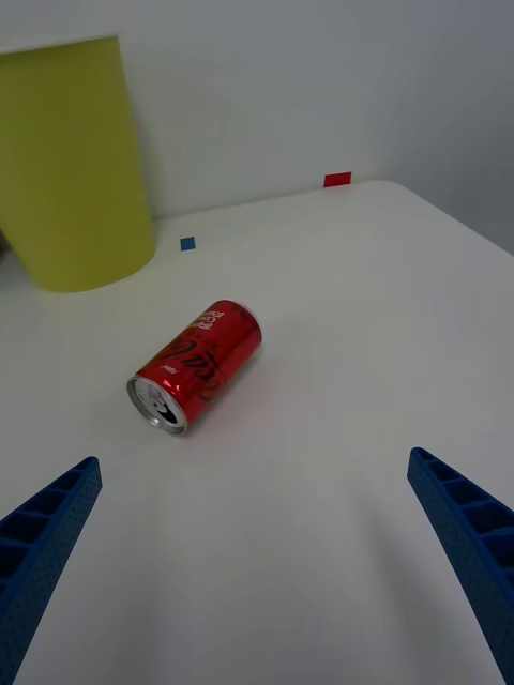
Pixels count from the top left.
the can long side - 112 millimeters
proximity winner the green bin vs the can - The can
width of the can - 50 millimeters
